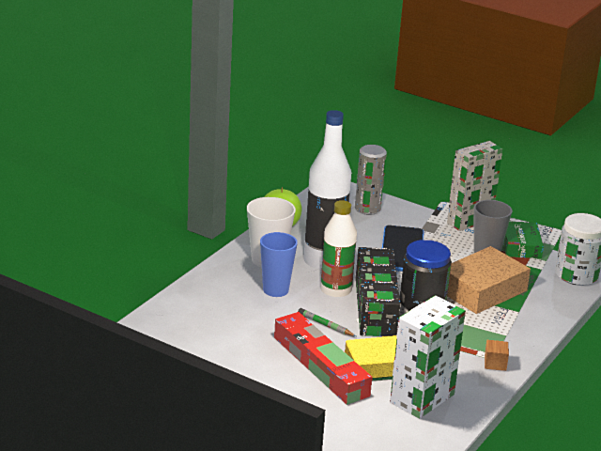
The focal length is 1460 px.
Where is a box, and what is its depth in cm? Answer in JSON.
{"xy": [486, 279], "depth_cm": 261.1}
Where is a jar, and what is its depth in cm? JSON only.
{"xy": [579, 250], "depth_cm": 266.5}
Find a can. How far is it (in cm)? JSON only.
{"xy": [370, 179], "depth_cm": 285.3}
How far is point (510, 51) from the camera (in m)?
4.780
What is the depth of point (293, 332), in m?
2.444
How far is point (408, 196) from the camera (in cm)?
439.9
